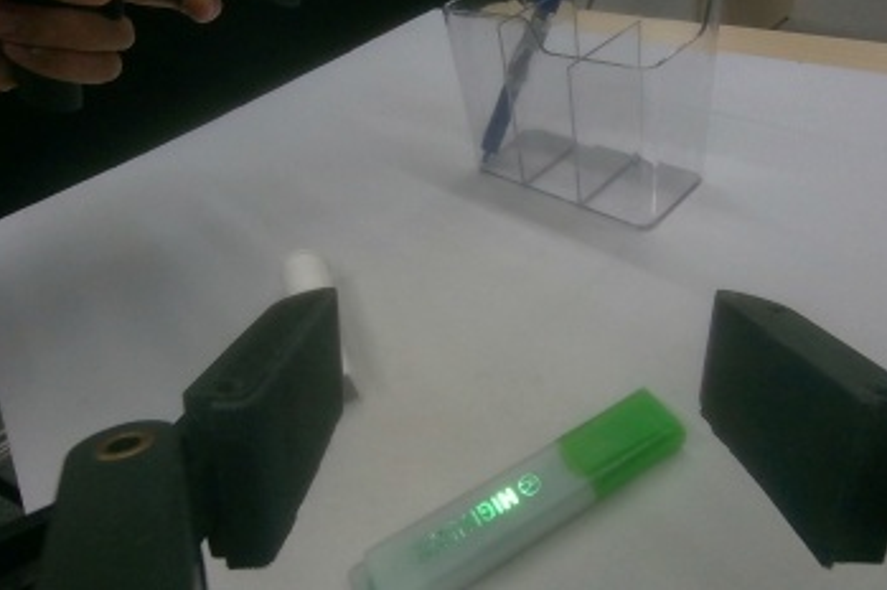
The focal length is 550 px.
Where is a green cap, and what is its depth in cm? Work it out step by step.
Pixel: (631, 436)
Endpoints: (575, 471), (667, 412)
Span in pixels = sqrt((667 - 575)**2 + (471 - 412)**2) = 109 px
Real span ~ 3.9 cm
Depth = focal length * real span / span in pixels = 550 * 3.9 / 109 = 19.7 cm
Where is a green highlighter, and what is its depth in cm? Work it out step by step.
Pixel: (471, 535)
Endpoints: (499, 475), (538, 541)
Span in pixels = sqrt((538 - 499)**2 + (541 - 475)**2) = 77 px
Real span ~ 2.3 cm
Depth = focal length * real span / span in pixels = 550 * 2.3 / 77 = 16.4 cm
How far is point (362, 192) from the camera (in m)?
0.37
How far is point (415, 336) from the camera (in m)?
0.26
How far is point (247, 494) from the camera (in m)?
0.07
